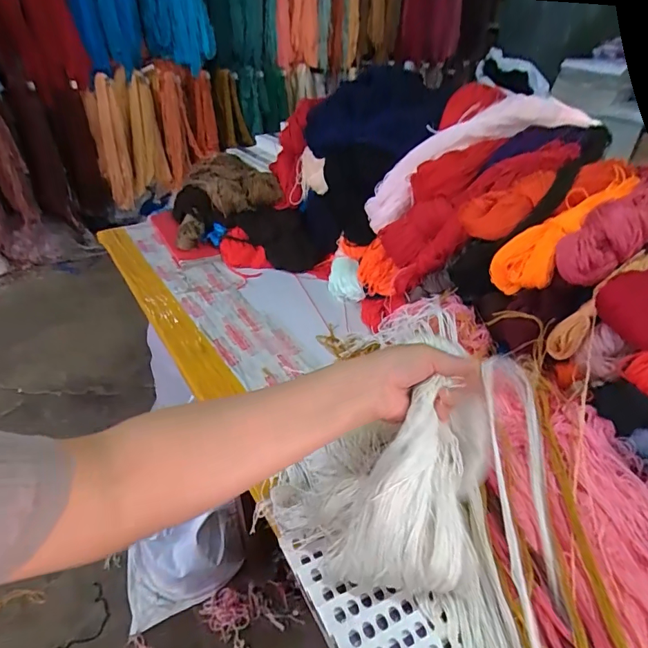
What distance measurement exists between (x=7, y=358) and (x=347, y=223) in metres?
1.51

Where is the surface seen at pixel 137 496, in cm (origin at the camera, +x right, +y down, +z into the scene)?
(-13.9, 12.9, 33.0)

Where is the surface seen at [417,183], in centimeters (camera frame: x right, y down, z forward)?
(14.9, -22.4, 70.4)

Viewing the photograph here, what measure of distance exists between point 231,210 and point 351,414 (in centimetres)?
70.9

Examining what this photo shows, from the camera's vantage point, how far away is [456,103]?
795 mm

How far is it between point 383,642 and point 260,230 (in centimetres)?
77.4

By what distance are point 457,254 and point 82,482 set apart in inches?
21.77

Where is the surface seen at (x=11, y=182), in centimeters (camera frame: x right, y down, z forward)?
(-145.1, -65.9, 205.4)

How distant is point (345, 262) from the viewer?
0.89 metres

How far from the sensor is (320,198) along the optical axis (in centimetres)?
91.2

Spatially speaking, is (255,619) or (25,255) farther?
(25,255)

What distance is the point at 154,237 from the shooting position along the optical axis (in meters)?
1.03

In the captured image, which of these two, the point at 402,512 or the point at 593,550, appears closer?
the point at 402,512

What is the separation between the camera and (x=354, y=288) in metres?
0.85

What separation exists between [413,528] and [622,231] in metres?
0.41

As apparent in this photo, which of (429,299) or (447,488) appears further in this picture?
(429,299)

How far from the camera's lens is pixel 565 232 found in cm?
55.1

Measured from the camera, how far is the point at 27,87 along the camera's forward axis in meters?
1.93

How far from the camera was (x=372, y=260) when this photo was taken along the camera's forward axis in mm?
815

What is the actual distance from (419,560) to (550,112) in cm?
78.5

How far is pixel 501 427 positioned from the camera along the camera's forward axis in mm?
513

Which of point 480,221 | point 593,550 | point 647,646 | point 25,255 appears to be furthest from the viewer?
point 25,255

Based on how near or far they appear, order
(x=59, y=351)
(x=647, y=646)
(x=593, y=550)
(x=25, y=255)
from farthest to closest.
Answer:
(x=25, y=255), (x=59, y=351), (x=593, y=550), (x=647, y=646)
